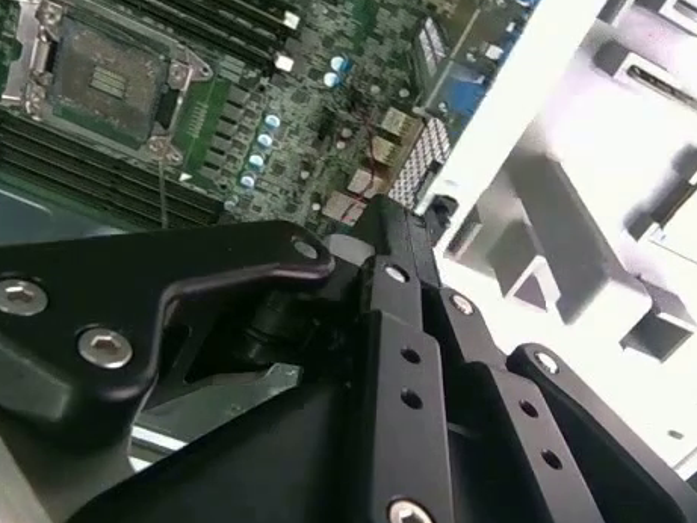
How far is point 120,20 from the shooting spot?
316 millimetres

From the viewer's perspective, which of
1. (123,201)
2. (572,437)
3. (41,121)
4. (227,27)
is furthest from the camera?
(123,201)

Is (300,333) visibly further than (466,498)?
Yes

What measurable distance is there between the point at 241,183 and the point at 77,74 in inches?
4.24

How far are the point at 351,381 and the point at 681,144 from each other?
1.117ft

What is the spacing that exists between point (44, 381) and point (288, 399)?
0.105 feet

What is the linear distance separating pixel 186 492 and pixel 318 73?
0.295m

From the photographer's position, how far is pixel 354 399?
0.276ft

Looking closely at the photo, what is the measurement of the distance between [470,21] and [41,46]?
9.34 inches

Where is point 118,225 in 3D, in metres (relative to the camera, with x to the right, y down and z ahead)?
(-0.148, -0.023, 0.384)

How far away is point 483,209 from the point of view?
0.384 metres

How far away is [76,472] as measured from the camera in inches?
2.63

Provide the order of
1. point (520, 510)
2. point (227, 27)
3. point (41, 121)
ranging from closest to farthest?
1. point (520, 510)
2. point (227, 27)
3. point (41, 121)

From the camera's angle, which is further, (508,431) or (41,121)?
(41,121)

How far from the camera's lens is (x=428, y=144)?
28.2 centimetres

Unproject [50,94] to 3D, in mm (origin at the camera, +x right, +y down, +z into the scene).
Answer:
(-168, -95, 336)

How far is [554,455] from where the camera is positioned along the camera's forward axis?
0.279ft

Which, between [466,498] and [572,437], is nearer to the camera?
[466,498]

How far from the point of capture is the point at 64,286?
0.251 ft

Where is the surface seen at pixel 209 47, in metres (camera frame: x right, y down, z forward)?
(-0.075, -0.116, 0.324)

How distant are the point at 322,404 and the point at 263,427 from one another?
1.1 centimetres

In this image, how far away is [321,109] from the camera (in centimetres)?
33.9

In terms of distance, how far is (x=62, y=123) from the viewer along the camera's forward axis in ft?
1.138
